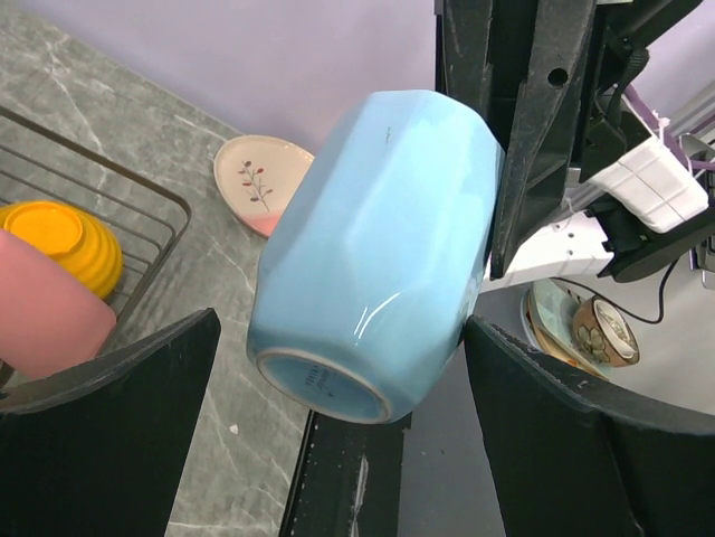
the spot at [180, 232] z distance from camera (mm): 511
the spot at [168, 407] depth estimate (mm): 113
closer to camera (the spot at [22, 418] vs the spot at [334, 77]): spot at [22, 418]
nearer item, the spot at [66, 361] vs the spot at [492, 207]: spot at [492, 207]
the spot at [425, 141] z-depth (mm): 154
